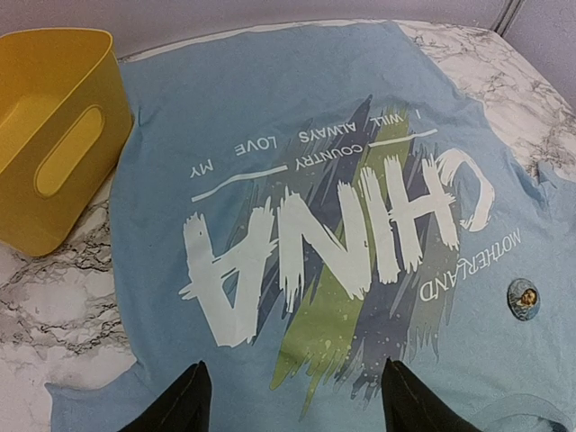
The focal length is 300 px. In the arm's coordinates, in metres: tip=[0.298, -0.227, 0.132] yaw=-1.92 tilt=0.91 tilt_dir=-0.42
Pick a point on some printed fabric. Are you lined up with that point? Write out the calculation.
Printed fabric: pixel (297, 226)
Going straight down, the gripper lands at: (282, 373)
Gap right in the picture ≈ 0.013 m
Gap up in the picture ≈ 0.119 m
Picture right, in the arm's axes = (cos(yaw), sin(yaw)) = (cos(-1.92), sin(-1.92)) = (-0.342, -0.940)
Picture up, in the arm's axes = (-sin(yaw), cos(yaw)) = (0.940, -0.342)
Move = gap right · picture right + gap up · picture up = 0.013 · (-0.342, -0.940) + 0.119 · (0.940, -0.342) = (0.107, -0.053) m
Goal = tip + move = (0.298, -0.227) + (0.107, -0.053) = (0.405, -0.280) m
Distance to move = √(0.107² + (-0.053)²) = 0.119 m
Lined up (within 0.02 m)? 0.119 ≥ 0.02, so no
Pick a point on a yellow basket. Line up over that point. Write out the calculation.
Yellow basket: pixel (54, 135)
Going straight down, the gripper lands at: (282, 373)
Gap right in the picture ≈ -0.168 m
Gap up in the picture ≈ 0.136 m
Picture right, in the arm's axes = (cos(yaw), sin(yaw)) = (cos(-1.92), sin(-1.92)) = (-0.342, -0.940)
Picture up, in the arm's axes = (-sin(yaw), cos(yaw)) = (0.940, -0.342)
Move = gap right · picture right + gap up · picture up = -0.168 · (-0.342, -0.940) + 0.136 · (0.940, -0.342) = (0.185, 0.111) m
Goal = tip + move = (0.298, -0.227) + (0.185, 0.111) = (0.483, -0.116) m
Distance to move = √(0.185² + 0.111²) = 0.216 m
Already lined up (within 0.02 m)? 0.216 ≥ 0.02, so no
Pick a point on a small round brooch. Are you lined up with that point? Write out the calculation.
Small round brooch: pixel (524, 298)
Going straight down, the gripper lands at: (282, 373)
Gap right in the picture ≈ 0.238 m
Gap up in the picture ≈ 0.043 m
Picture right, in the arm's axes = (cos(yaw), sin(yaw)) = (cos(-1.92), sin(-1.92)) = (-0.342, -0.940)
Picture up, in the arm's axes = (-sin(yaw), cos(yaw)) = (0.940, -0.342)
Move = gap right · picture right + gap up · picture up = 0.238 · (-0.342, -0.940) + 0.043 · (0.940, -0.342) = (-0.041, -0.238) m
Goal = tip + move = (0.298, -0.227) + (-0.041, -0.238) = (0.257, -0.465) m
Distance to move = √((-0.041)² + (-0.238)²) = 0.242 m
Lined up (within 0.02 m)? 0.242 ≥ 0.02, so no
